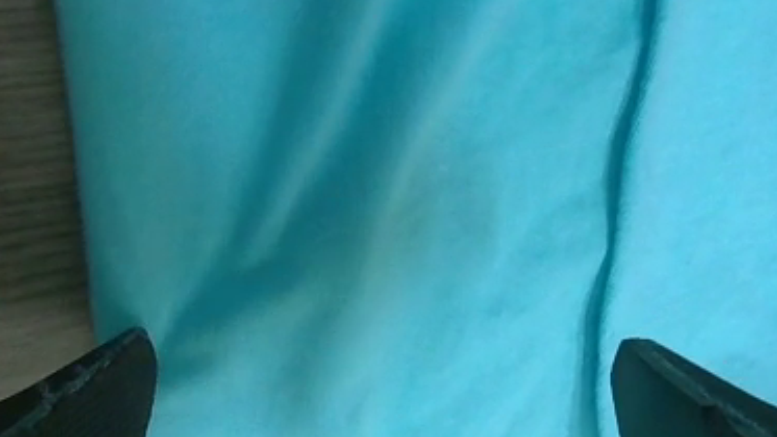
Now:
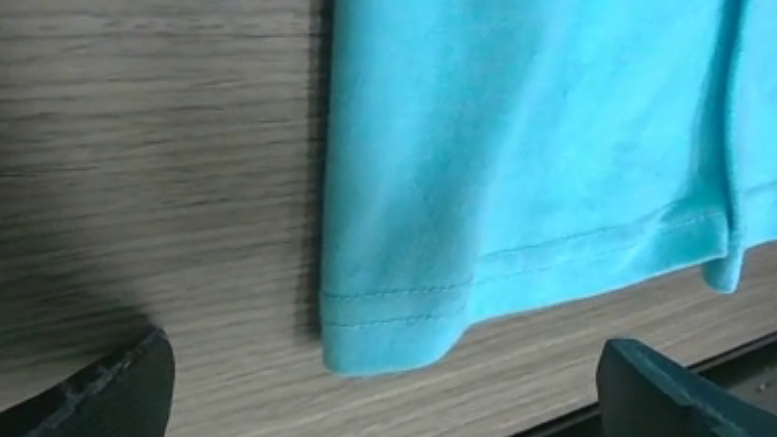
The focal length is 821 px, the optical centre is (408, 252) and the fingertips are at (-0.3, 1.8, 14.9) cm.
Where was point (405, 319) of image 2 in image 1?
out of view
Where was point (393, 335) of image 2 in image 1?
out of view
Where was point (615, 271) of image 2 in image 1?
out of view
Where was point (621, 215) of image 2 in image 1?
out of view
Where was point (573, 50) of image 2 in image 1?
[403, 423]
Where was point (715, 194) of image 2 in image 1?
out of view
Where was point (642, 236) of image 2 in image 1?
out of view
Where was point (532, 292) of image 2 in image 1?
out of view
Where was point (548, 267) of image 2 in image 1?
out of view
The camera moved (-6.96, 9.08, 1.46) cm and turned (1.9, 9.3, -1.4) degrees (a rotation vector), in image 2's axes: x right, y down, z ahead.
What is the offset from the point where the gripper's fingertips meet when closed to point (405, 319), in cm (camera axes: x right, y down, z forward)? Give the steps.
Same point in image 1: out of view, so can't triangulate
Depth by eye ≈ 16.7 cm
Right of the camera = (x − centre x) × depth / focal length = (405 − 408) × 16.7 / 821 = -0.1 cm
Down from the camera = (y − centre y) × depth / focal length = (319 − 252) × 16.7 / 821 = 1.4 cm
Offset = (right, down, depth) − fingertips = (-0.1, 1.4, 16.7) − (-0.3, 1.8, 14.9) = (0.2, -0.4, 1.8) cm
Would the fingertips close on that exact spot? maybe
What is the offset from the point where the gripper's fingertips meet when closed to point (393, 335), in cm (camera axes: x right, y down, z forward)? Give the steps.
Same point in image 1: out of view, so can't triangulate
Depth by eye ≈ 16.8 cm
Right of the camera = (x − centre x) × depth / focal length = (393 − 408) × 16.8 / 821 = -0.3 cm
Down from the camera = (y − centre y) × depth / focal length = (335 − 252) × 16.8 / 821 = 1.7 cm
Offset = (right, down, depth) − fingertips = (-0.3, 1.7, 16.8) − (-0.3, 1.8, 14.9) = (0.0, -0.1, 1.9) cm
Would the fingertips close on that exact spot? maybe
